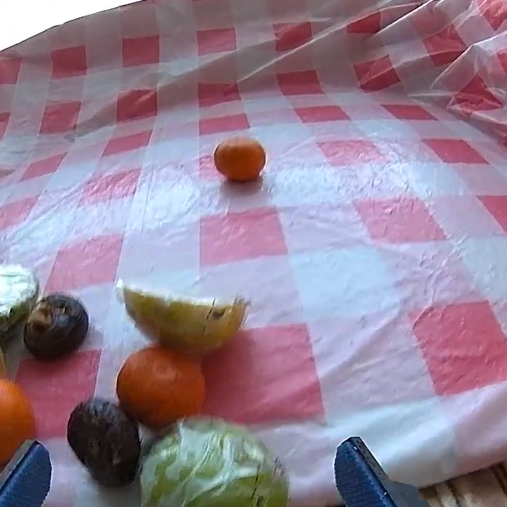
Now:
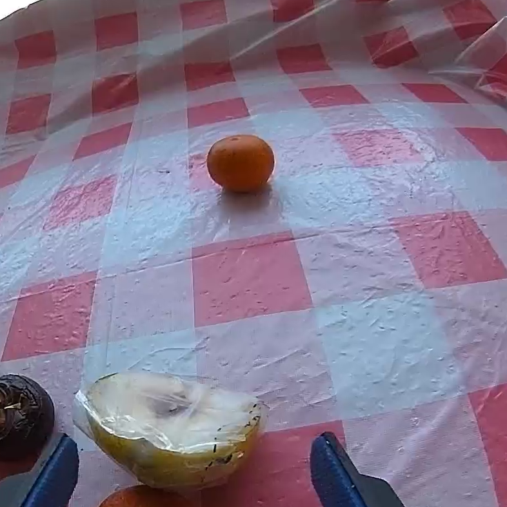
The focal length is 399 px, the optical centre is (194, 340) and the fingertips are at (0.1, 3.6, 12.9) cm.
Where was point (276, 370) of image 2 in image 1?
[258, 291]
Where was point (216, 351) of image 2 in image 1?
[215, 280]
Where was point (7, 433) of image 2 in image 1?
[51, 330]
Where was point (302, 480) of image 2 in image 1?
[276, 361]
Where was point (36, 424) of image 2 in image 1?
[74, 328]
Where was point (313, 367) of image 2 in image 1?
[286, 289]
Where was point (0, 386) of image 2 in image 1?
[48, 300]
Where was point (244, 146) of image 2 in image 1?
[243, 144]
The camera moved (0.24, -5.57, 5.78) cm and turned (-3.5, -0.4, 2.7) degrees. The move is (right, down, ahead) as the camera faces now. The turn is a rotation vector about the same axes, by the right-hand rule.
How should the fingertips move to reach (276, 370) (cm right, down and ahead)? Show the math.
In image 1: (258, 291)
Lens distortion: small
Without the rotation = (258, 291) rotated by (3.5, 0.4, -2.7) degrees = (259, 263)
Shift in y = 263 - 370 = -107 px
Pixels from centre = 263 - 340 = -77 px
Depth = (focal length * move down - pixels from centre * move ahead) / shift = (399 * (-5.57) - (-77) * 5.78) / (-107) = (-2222.43 - (-445.06)) / (-107) = -1777.37 / (-107) = 16.6 cm
Right of the camera = (x - centre x) * depth / focal length = (276 - 194) * 16.6 / 399 = 3.4 cm
Down from the camera = (y - centre y) * depth / focal length = (370 - 340) * 16.6 / 399 = 1.2 cm
From the fingertips = (right, down, depth) - fingertips = (3.4, 1.2, 16.6) - (0.1, 3.6, 12.9) = (3.3, -2.4, 3.7) cm
Between the fingers? no
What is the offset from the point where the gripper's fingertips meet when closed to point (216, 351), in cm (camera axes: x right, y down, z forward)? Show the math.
In image 1: (215, 280)
Lens distortion: small
Without the rotation = (215, 280) rotated by (3.5, 0.4, -2.7) degrees = (215, 254)
Shift in y = 254 - 351 = -97 px
Pixels from centre = 254 - 340 = -86 px
Depth = (focal length * move down - pixels from centre * move ahead) / shift = (399 * (-5.57) - (-86) * 5.78) / (-97) = (-2222.43 - (-497.08)) / (-97) = -1725.35 / (-97) = 17.8 cm
Right of the camera = (x - centre x) * depth / focal length = (216 - 194) * 17.8 / 399 = 1.0 cm
Down from the camera = (y - centre y) * depth / focal length = (351 - 340) * 17.8 / 399 = 0.5 cm
From the fingertips = (right, down, depth) - fingertips = (1.0, 0.5, 17.8) - (0.1, 3.6, 12.9) = (0.9, -3.1, 4.9) cm
Between the fingers? no
